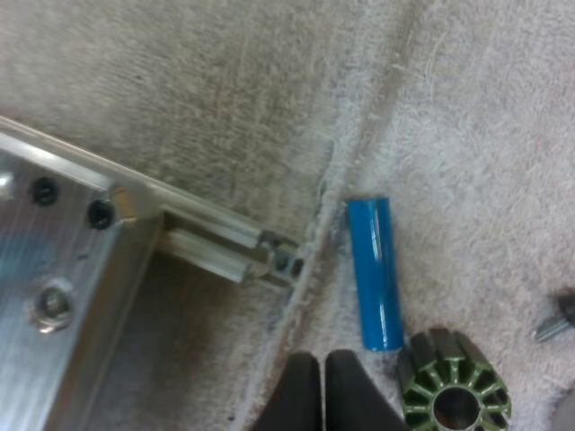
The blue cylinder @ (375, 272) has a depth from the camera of 23 centimeters.
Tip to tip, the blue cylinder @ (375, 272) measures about 7 centimeters.
